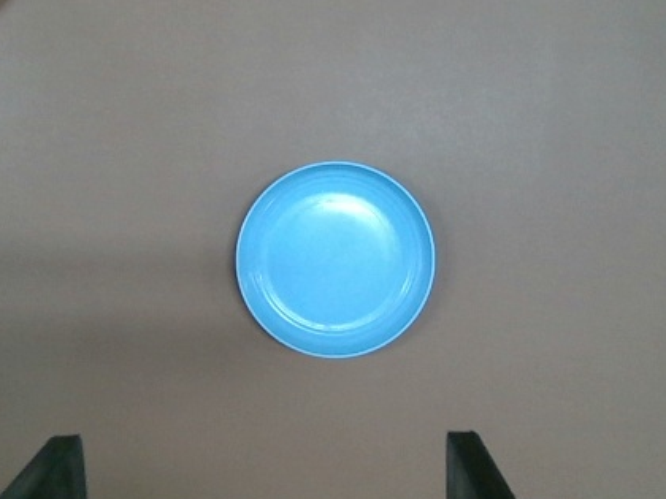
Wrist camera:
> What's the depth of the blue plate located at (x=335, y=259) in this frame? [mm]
629
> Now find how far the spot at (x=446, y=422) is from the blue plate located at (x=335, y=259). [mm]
210
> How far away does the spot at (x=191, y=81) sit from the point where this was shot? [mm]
605
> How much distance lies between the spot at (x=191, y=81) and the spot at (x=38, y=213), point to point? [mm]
208
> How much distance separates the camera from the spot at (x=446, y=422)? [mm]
659
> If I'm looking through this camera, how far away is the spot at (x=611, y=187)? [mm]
631
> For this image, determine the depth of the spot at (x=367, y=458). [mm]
662
